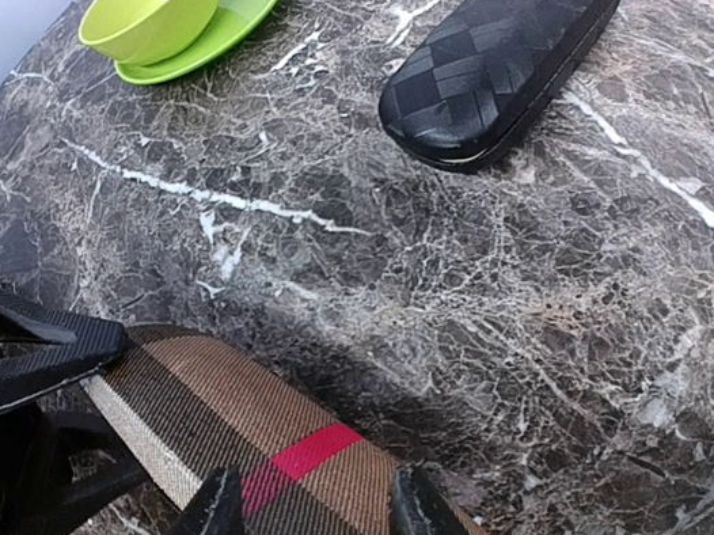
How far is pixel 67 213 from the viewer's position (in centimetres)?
27.3

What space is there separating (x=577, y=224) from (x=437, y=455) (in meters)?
0.105

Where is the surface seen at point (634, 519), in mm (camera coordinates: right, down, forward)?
(100, 89, 129)

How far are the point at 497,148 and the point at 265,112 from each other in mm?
135

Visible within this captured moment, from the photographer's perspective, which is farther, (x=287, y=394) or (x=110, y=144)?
(x=110, y=144)

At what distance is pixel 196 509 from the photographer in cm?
7.2

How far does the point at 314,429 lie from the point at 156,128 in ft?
0.778

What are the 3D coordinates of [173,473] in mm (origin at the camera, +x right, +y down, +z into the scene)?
(-45, 52, 103)

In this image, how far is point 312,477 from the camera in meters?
0.103

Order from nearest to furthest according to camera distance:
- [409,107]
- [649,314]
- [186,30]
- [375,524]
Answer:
[375,524], [649,314], [409,107], [186,30]

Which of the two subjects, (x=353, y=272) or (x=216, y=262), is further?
(x=216, y=262)

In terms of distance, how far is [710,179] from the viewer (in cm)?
16.1

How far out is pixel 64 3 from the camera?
0.466m

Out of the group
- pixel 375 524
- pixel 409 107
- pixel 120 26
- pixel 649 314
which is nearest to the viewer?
pixel 375 524

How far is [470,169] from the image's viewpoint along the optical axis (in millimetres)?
183

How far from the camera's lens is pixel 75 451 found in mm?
167

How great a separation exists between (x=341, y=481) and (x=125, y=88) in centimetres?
32.6

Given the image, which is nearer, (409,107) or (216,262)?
(409,107)

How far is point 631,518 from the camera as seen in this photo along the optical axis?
0.426 feet

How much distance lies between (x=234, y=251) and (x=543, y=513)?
176mm

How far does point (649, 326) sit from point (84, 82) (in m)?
0.436

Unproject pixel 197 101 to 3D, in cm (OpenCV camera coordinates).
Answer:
(-10.1, -10.6, 27.1)

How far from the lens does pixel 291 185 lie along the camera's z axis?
0.223 m
